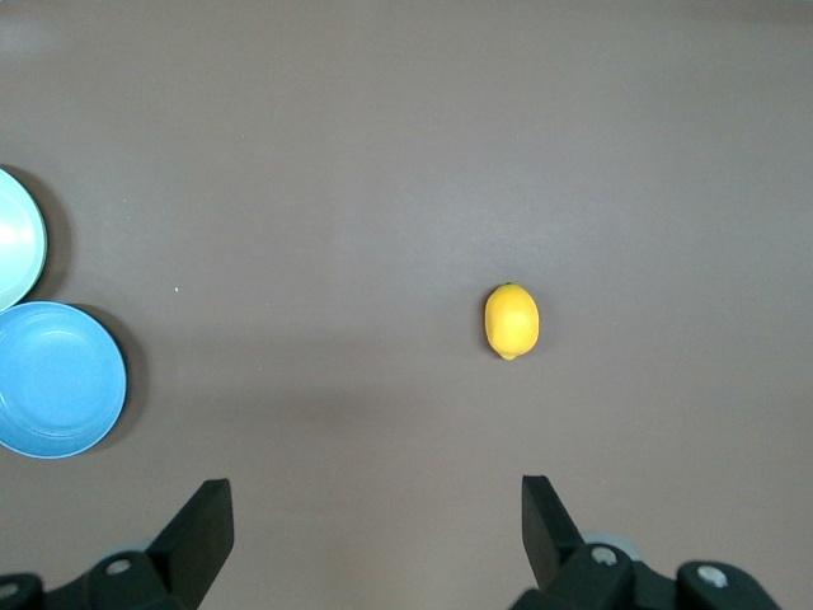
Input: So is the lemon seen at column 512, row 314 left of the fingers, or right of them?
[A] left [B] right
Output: B
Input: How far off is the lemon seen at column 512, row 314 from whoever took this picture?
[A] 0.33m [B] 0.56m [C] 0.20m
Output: B
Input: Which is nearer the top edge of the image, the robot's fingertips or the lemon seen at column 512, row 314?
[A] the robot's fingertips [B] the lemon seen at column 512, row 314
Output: B
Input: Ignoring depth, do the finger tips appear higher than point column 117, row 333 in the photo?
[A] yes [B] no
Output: B
